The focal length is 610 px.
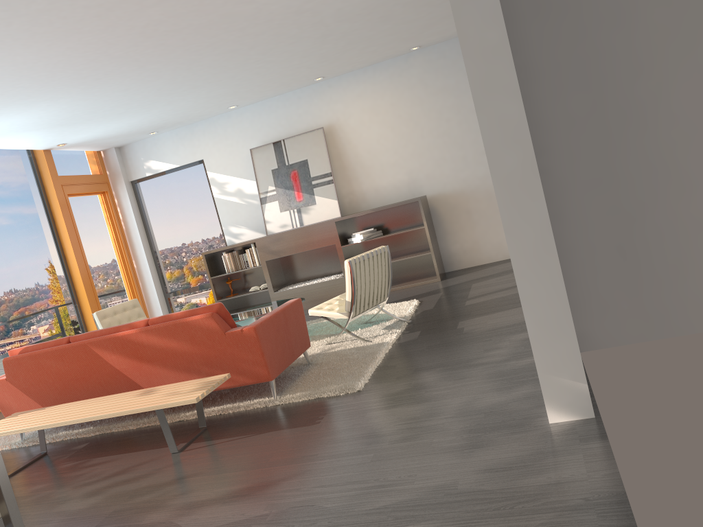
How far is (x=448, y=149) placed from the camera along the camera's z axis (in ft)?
28.2

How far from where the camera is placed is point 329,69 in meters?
8.29

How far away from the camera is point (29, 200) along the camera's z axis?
27.8ft

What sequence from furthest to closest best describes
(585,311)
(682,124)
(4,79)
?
(4,79), (585,311), (682,124)

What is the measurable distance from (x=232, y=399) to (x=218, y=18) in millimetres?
3229

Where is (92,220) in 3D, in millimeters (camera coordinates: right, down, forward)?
(-4020, -583, 9444)

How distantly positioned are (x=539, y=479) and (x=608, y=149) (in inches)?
84.7

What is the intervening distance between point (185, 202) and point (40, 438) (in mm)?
5520

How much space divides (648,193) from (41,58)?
15.8 feet

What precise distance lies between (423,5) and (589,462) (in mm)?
5251

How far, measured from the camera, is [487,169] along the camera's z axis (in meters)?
8.50

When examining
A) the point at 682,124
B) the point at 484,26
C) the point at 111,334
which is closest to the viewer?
the point at 484,26

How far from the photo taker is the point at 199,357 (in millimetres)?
4611

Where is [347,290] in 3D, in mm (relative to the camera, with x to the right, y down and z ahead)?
(-35, 300, 5633)

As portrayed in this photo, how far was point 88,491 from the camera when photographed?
3.79 m

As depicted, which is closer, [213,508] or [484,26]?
[484,26]

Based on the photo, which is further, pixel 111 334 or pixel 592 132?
pixel 111 334

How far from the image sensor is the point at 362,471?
307 cm

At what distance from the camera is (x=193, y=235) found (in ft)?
32.6

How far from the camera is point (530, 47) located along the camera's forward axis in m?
3.78

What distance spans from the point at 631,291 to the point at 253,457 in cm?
256

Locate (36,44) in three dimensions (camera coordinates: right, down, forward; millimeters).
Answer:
(-2475, -1683, 4786)
